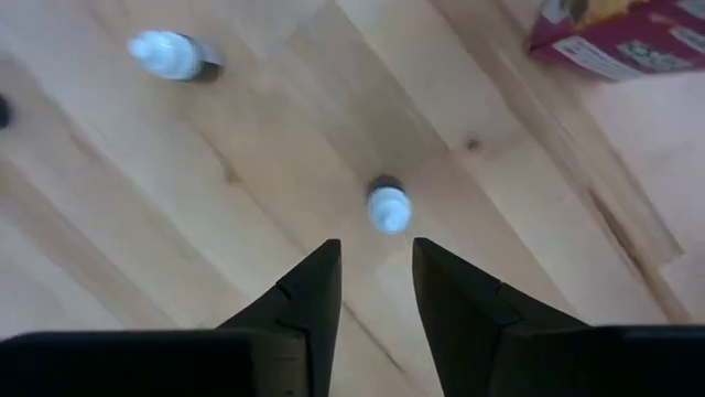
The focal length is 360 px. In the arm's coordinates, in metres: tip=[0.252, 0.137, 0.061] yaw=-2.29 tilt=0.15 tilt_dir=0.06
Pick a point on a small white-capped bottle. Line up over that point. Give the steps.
Small white-capped bottle: pixel (388, 207)
Going straight down, the gripper lands at: (386, 224)
Error right in the picture ≈ 0.001 m
Error up in the picture ≈ 0.006 m
Picture right, in the arm's axes = (cos(yaw), sin(yaw)) = (cos(-2.29), sin(-2.29)) = (-0.659, -0.752)
Picture up, in the arm's axes = (-sin(yaw), cos(yaw)) = (0.752, -0.659)
Move = error right × picture right + error up × picture up = 0.001 × (-0.659, -0.752) + 0.006 × (0.752, -0.659) = (0.004, -0.005) m
Target = tip + move = (0.252, 0.137) + (0.004, -0.005) = (0.256, 0.132) m
Length of the move = √(0.004² + (-0.005)²) = 0.006 m
Lined up already (within 0.02 m)? 0.006 < 0.02, so yes
